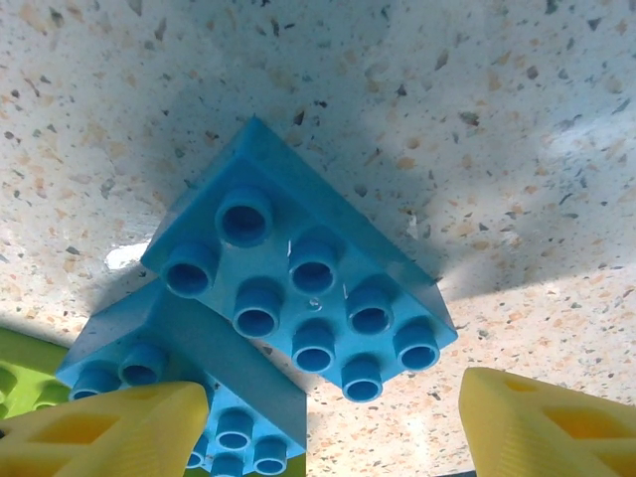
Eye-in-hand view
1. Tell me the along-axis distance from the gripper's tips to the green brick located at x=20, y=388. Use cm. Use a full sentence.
The remaining forward travel before the fingers are even with the green brick located at x=20, y=388 is 1.0 cm.
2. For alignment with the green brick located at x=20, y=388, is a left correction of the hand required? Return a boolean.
True
